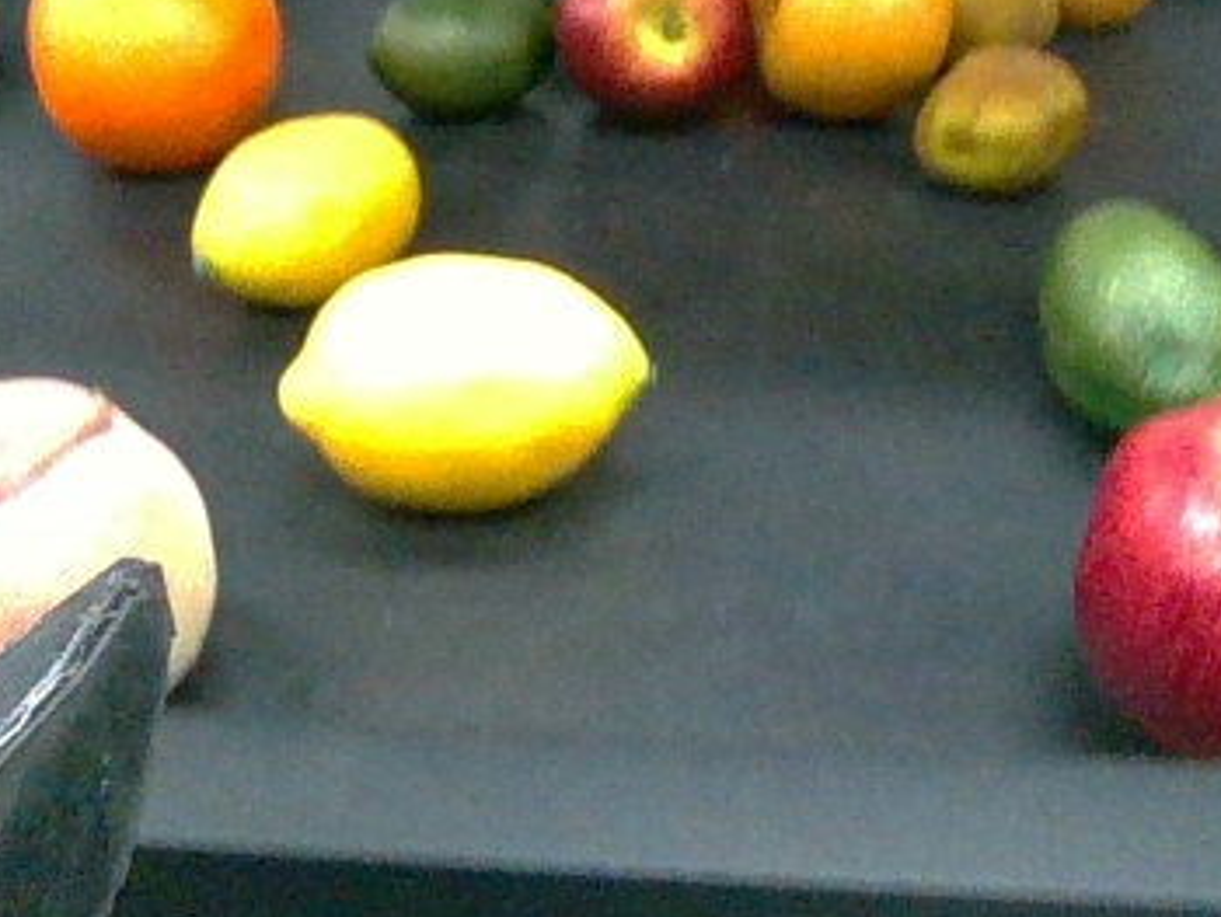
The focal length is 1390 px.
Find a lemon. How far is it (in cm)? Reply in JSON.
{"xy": [462, 378], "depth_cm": 35.4}
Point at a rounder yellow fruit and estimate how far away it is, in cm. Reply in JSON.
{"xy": [301, 203], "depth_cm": 45.6}
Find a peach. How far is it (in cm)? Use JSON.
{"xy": [8, 535], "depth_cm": 27.0}
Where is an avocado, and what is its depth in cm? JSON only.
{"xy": [1149, 312], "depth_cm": 38.6}
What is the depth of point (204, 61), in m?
0.532
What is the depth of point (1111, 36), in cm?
68.4
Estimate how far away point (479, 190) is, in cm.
55.2
